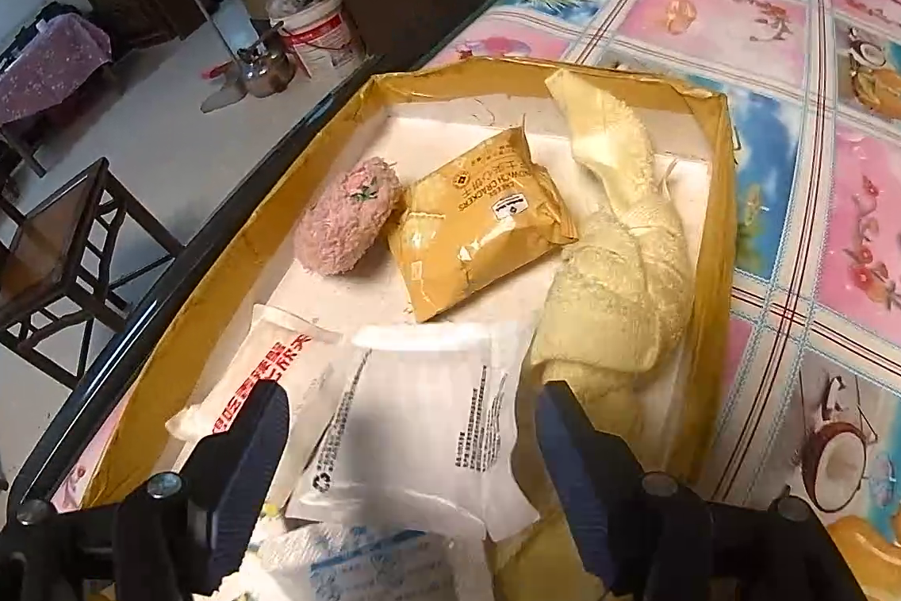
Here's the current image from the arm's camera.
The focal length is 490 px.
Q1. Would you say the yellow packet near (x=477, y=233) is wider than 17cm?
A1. No.

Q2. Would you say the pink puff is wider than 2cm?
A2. Yes.

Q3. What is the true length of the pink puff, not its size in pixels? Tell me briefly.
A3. Estimated 5.9cm.

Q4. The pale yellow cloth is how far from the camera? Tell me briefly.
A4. 13.4cm or so.

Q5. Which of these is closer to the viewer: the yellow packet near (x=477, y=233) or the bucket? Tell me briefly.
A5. The yellow packet is closer to the camera.

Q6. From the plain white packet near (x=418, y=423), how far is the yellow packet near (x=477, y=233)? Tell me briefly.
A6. 7.3cm

